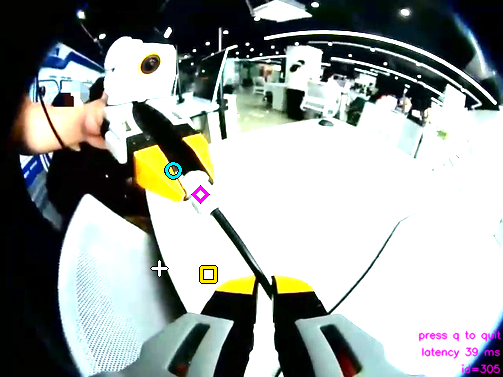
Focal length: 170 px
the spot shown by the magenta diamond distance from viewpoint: 103 mm
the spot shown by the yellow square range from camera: 252 mm
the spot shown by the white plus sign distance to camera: 264 mm
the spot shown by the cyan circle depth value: 102 mm
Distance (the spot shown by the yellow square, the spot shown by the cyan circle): 215 mm
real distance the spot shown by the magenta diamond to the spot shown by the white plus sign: 269 mm
